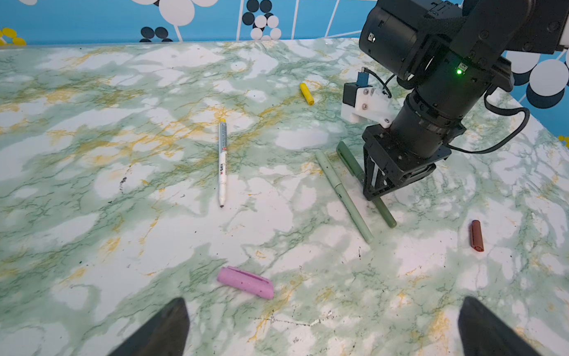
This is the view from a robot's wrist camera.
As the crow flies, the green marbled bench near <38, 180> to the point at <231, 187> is twenty centimetres.
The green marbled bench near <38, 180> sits thirty-four centimetres from the camera.
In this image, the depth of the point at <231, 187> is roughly thirty-six centimetres.
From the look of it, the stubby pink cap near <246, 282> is twenty-nine centimetres from the camera.
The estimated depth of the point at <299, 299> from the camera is thirty centimetres.
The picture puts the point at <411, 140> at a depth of twenty-seven centimetres.
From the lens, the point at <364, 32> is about twenty-six centimetres away.
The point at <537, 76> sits fifty-seven centimetres from the camera.
